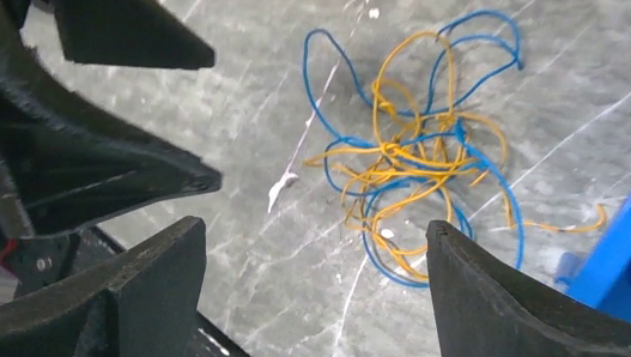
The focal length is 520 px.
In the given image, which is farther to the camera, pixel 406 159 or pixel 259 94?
pixel 259 94

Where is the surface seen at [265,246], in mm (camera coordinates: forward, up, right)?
(377, -48, -36)

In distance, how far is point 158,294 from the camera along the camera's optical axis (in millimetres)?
110

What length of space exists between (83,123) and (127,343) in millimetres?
111

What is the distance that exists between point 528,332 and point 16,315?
74 millimetres

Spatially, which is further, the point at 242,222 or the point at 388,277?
the point at 242,222

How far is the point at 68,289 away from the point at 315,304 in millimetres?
278

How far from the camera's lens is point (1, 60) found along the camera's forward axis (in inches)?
6.04

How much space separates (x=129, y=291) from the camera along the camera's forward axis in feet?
0.312

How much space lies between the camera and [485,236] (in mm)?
304

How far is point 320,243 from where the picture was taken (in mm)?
356

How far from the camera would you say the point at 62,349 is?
0.239 feet

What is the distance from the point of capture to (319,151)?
1.165 ft

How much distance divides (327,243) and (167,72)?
0.633 feet

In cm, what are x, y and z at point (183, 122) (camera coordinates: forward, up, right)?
(41.1, 4.4, -10.3)

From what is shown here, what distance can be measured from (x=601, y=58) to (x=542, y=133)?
0.050m

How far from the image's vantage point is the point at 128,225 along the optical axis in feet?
1.448

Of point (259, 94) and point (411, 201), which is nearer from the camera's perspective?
point (411, 201)

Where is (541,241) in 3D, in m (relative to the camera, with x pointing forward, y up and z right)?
(0.290, -0.035, 0.128)

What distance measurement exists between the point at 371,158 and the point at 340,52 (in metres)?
0.075

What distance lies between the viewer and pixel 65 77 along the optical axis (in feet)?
1.563

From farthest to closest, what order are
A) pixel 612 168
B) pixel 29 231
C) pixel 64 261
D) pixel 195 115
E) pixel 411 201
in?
pixel 64 261 → pixel 195 115 → pixel 411 201 → pixel 612 168 → pixel 29 231

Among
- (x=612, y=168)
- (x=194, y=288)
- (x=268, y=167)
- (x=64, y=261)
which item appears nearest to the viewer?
(x=194, y=288)
